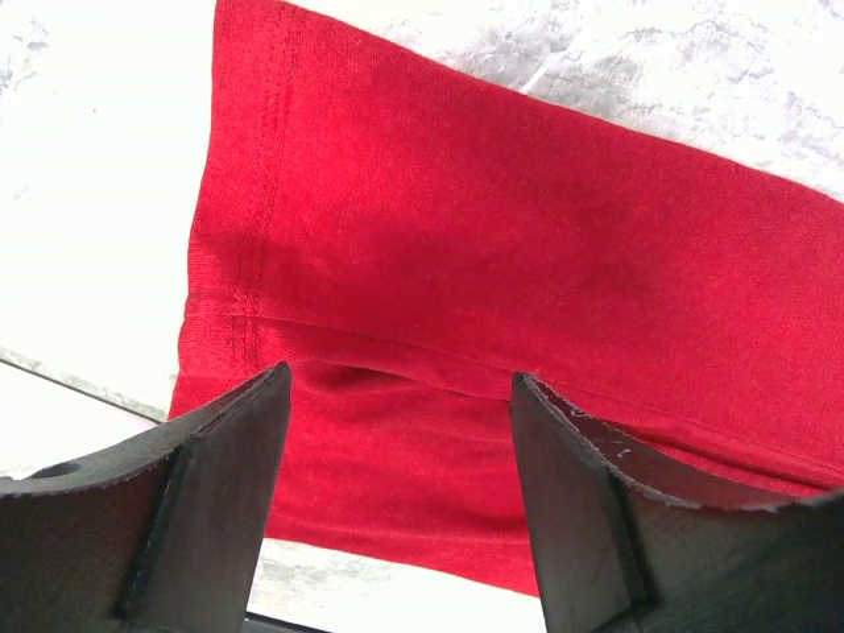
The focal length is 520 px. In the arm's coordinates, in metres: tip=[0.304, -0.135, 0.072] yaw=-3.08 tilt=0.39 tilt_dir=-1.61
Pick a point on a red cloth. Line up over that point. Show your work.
Red cloth: pixel (417, 231)
Spot straight below the gripper: (400, 293)
Gap right in the image ≈ 0.007 m
Gap up in the image ≈ 0.025 m
Image right, in the arm's axes = (cos(yaw), sin(yaw)) = (cos(-3.08), sin(-3.08)) = (-0.998, -0.062)
Image up, in the arm's axes = (-sin(yaw), cos(yaw)) = (0.062, -0.998)
Move = gap right × image right + gap up × image up = 0.007 × (-0.998, -0.062) + 0.025 × (0.062, -0.998) = (-0.005, -0.025) m
Goal = tip + move = (0.304, -0.135) + (-0.005, -0.025) = (0.299, -0.160) m
Distance to move = √((-0.005)² + (-0.025)²) = 0.025 m
Lined up before moving (within 0.02 m)? 0.025 ≥ 0.02, so no
